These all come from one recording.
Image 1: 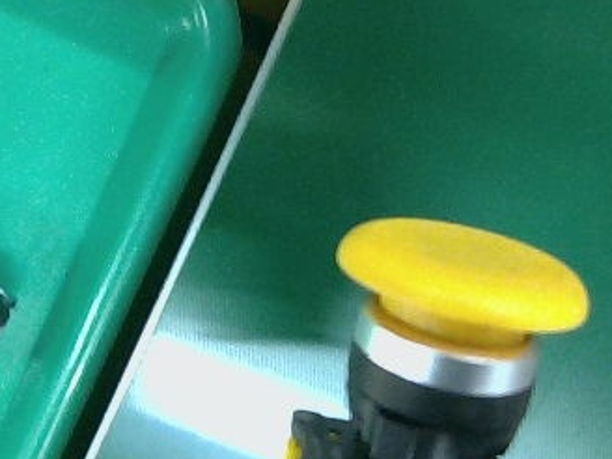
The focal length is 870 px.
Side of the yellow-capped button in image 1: right.
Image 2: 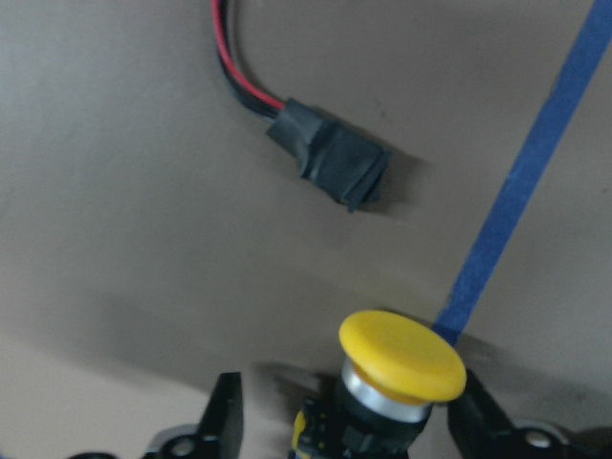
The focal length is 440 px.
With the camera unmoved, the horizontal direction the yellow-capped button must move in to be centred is left.
